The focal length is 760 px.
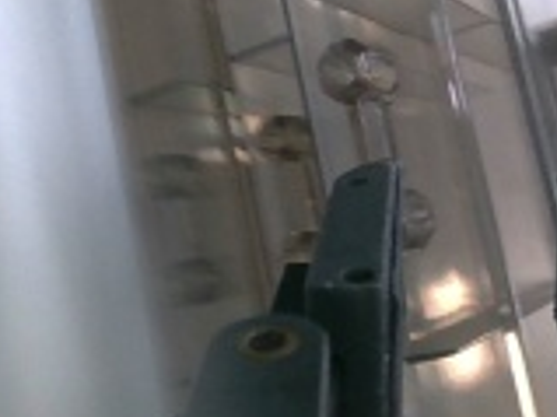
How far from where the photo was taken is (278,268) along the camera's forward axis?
0.176m

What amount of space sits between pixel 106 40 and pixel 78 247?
0.055 m

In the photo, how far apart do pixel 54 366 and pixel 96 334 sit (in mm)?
13

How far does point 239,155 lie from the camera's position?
181 mm

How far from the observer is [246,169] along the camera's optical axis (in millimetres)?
180

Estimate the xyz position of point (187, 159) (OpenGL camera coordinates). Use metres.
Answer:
(-0.021, 0.012, -0.189)

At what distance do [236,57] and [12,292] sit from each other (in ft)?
0.228

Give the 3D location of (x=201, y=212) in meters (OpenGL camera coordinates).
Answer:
(-0.017, -0.001, -0.187)

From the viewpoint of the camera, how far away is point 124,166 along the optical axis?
0.658 ft

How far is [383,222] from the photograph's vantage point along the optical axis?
8.8 cm

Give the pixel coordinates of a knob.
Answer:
(355, 75)

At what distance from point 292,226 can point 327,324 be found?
97 millimetres

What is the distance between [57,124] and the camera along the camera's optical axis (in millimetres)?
189

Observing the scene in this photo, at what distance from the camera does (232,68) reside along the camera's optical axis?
0.182m

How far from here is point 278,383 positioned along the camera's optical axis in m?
0.067
